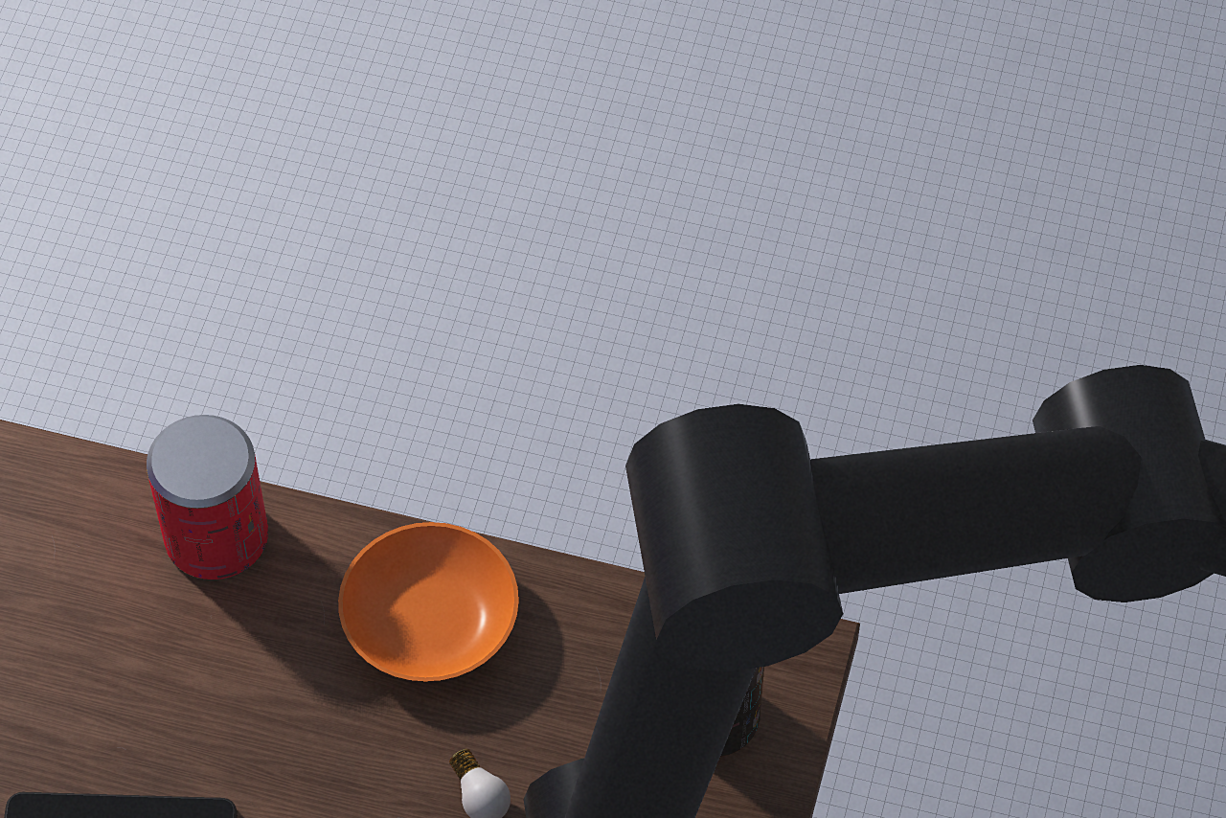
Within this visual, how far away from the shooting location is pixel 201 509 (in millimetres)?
2205

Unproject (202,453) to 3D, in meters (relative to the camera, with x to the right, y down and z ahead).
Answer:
(-0.280, 0.030, 2.221)

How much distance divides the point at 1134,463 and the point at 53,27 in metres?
1.970

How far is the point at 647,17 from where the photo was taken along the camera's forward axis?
3.600 meters

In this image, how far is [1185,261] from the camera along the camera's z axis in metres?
3.430

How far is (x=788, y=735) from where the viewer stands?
2.232 metres

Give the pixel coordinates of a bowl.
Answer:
[428,602]

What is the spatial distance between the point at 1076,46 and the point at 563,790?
1733 millimetres

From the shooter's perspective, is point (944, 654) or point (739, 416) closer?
point (739, 416)

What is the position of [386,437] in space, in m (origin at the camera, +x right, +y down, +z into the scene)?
(-0.231, 0.029, 3.316)

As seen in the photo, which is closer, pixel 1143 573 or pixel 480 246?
pixel 1143 573

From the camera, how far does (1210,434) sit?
10.888 ft

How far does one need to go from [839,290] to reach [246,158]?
2.143 ft

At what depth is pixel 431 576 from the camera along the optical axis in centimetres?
229.2

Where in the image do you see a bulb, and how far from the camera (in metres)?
(480, 787), 2.176 metres

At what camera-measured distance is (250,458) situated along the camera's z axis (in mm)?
2221

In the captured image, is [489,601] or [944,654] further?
[944,654]

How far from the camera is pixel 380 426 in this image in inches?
130.82

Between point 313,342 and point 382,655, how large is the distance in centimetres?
116.1
